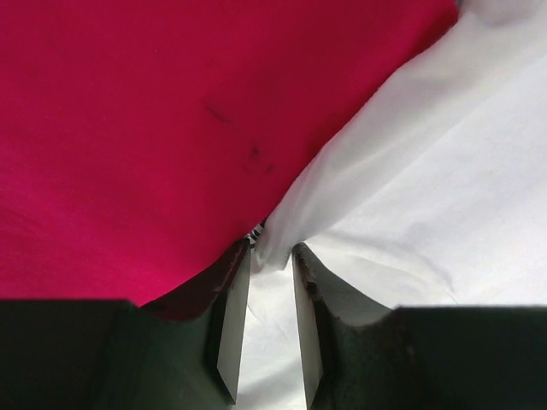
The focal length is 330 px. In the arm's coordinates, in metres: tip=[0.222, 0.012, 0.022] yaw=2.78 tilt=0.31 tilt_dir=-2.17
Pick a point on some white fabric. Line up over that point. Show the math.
White fabric: at (422, 202)
Going straight down, the gripper lands at: (270, 249)
Gap right in the image ≈ 0.073 m
Gap up in the image ≈ 0.015 m
Image right, in the arm's axes = (cos(yaw), sin(yaw)) = (cos(2.78), sin(2.78)) = (-0.935, 0.354)
Image up, in the arm's axes = (-sin(yaw), cos(yaw)) = (-0.354, -0.935)
Move = gap right · image right + gap up · image up = 0.073 · (-0.935, 0.354) + 0.015 · (-0.354, -0.935) = (-0.074, 0.012) m
Goal = tip + move = (0.222, 0.012) + (-0.074, 0.012) = (0.148, 0.024) m
Length of the move = √((-0.074)² + 0.012²) = 0.075 m
Lined up already (within 0.02 m)? 0.075 ≥ 0.02, so no
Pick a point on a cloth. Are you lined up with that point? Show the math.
Cloth: at (162, 121)
Going straight down, the gripper lands at: (270, 249)
Gap right in the image ≈ -0.036 m
Gap up in the image ≈ 0.061 m
Image right, in the arm's axes = (cos(yaw), sin(yaw)) = (cos(2.78), sin(2.78)) = (-0.935, 0.354)
Image up, in the arm's axes = (-sin(yaw), cos(yaw)) = (-0.354, -0.935)
Move = gap right · image right + gap up · image up = -0.036 · (-0.935, 0.354) + 0.061 · (-0.354, -0.935) = (0.012, -0.070) m
Goal = tip + move = (0.222, 0.012) + (0.012, -0.070) = (0.234, -0.058) m
Length of the move = √(0.012² + (-0.070)²) = 0.071 m
Lined up (within 0.02 m)? 0.071 ≥ 0.02, so no
